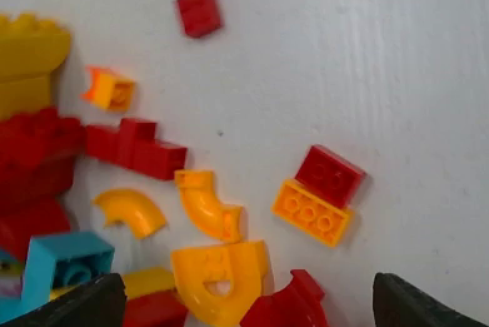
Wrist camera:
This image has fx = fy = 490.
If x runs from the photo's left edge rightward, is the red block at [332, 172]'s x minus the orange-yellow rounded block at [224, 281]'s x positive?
yes
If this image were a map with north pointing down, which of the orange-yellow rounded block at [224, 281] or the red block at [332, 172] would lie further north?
the orange-yellow rounded block
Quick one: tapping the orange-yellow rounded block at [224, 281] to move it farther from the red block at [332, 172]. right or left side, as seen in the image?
right
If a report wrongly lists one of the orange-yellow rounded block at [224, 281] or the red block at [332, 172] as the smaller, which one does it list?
the orange-yellow rounded block
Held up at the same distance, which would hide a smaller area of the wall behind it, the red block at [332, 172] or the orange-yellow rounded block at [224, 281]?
the red block
